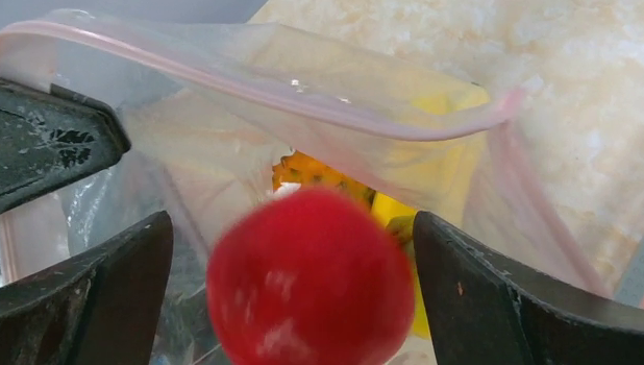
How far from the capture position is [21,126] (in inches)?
3.61

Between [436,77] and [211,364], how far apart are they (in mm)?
326

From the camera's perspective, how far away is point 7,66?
0.093m

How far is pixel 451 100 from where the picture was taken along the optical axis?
384 millimetres

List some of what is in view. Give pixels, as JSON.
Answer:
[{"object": "zipper", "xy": [280, 94]}]

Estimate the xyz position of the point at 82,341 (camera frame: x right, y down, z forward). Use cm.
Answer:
(-4.6, 3.1, 8.6)

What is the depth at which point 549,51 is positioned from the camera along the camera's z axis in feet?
1.199

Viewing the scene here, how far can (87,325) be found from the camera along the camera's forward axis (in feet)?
0.286

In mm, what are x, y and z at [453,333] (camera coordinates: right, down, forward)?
(33, 37, 115)

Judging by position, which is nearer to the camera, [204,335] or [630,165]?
[630,165]

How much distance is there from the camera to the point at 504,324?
88 mm

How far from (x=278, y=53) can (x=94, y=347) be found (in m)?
0.427

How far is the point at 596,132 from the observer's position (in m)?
0.334

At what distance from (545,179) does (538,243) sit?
0.048 meters

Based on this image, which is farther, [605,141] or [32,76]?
[605,141]

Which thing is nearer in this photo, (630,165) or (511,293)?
(511,293)

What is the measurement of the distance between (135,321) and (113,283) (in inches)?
0.81

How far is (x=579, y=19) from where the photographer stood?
362 mm
